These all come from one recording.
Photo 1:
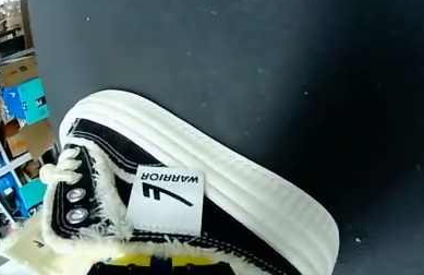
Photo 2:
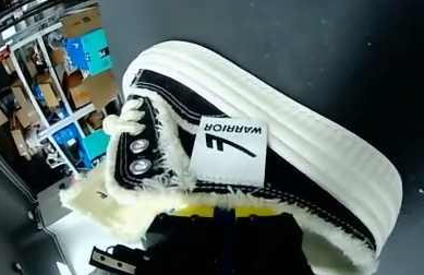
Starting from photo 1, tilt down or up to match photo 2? Down.
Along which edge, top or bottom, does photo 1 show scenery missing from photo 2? Top.
